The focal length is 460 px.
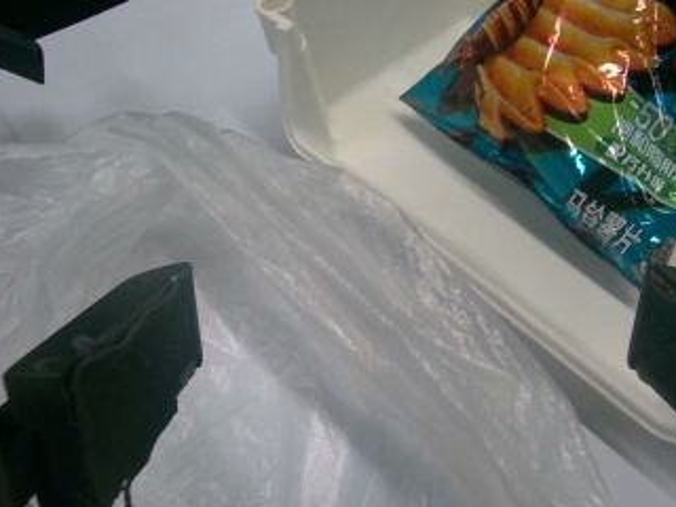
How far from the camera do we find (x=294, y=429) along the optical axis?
192 mm

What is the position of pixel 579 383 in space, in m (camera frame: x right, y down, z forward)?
(0.101, 0.054, 0.184)

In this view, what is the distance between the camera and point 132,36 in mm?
391

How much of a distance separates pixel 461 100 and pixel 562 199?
0.074m

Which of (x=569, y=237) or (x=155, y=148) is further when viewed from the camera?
(x=569, y=237)

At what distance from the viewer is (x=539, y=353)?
0.189 m

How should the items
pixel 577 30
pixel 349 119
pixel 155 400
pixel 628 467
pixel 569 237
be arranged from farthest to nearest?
1. pixel 349 119
2. pixel 569 237
3. pixel 577 30
4. pixel 628 467
5. pixel 155 400

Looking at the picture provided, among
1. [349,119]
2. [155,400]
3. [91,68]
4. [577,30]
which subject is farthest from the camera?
[91,68]

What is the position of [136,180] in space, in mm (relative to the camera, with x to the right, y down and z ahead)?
(-82, -30, 193)

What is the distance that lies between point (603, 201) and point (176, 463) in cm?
20.9

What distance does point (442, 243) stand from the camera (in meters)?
0.232

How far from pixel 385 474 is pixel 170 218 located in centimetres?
18.2

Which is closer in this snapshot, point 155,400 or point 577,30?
point 155,400

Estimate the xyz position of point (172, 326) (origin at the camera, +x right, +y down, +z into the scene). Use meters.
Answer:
(-0.028, 0.012, 0.080)

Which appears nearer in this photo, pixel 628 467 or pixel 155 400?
pixel 155 400

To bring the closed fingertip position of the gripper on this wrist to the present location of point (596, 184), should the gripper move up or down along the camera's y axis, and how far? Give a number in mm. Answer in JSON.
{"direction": "up", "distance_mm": 36}

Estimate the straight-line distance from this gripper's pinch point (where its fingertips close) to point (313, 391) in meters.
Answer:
0.106

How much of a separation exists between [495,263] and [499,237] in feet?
0.052

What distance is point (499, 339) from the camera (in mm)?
154

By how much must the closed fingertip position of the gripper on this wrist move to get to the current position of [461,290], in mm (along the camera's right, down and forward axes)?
(26, 7, 47)

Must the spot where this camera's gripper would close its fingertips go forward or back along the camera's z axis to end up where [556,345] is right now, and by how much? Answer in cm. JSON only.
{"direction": "forward", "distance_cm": 6.0}

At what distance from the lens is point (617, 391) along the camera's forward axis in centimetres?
15.6

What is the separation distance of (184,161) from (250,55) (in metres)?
0.210

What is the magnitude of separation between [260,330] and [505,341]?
114mm

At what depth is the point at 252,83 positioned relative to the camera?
0.332 m

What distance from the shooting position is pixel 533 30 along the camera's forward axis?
0.197 meters

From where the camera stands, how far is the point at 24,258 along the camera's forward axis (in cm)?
20.2
